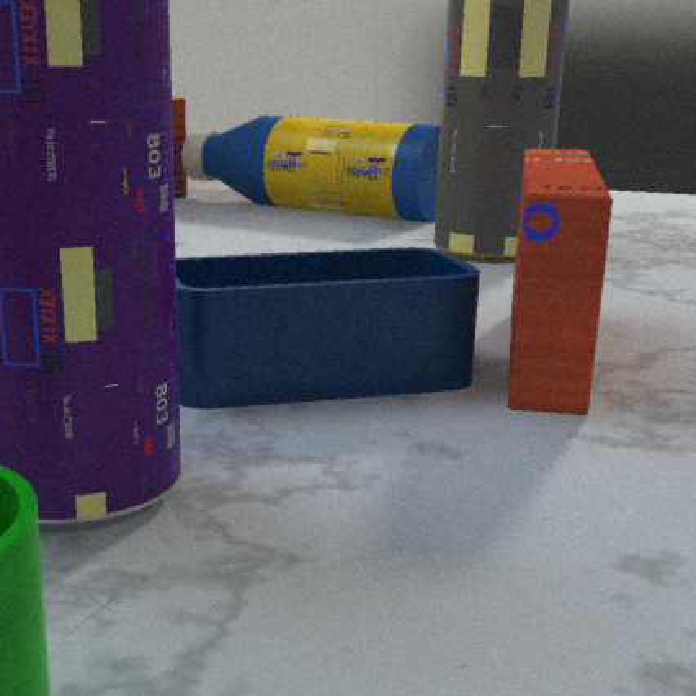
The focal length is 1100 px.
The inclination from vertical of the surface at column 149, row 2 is 0 deg.
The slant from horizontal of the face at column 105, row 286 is 90 deg.
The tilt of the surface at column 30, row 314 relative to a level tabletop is 90 deg.
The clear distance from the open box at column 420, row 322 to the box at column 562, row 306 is 1.1 centimetres.
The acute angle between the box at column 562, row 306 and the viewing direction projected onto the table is 8 deg.
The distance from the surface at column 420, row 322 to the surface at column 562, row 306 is 4.2 centimetres.
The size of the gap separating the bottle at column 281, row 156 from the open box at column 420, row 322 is 22.7 centimetres.
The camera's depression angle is 16 deg.
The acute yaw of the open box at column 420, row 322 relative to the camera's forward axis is 72 deg.
